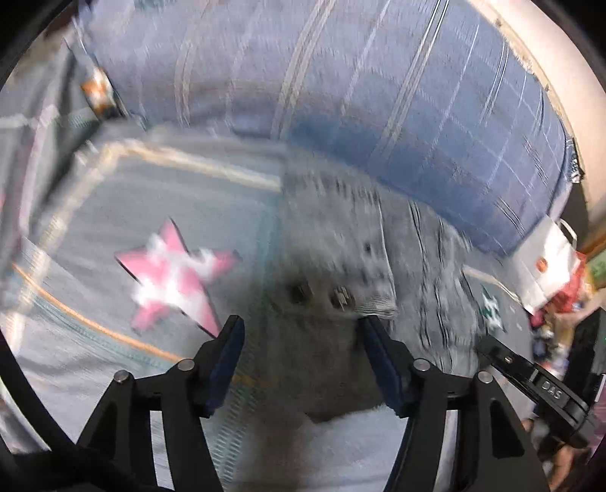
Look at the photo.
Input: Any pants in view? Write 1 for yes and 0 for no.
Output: 1
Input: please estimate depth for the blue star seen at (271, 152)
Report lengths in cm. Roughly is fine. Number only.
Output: no blue star in this image
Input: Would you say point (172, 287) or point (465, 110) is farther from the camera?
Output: point (465, 110)
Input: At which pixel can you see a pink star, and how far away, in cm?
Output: (174, 273), 16 cm
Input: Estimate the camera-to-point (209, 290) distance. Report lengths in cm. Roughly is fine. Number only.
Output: 16
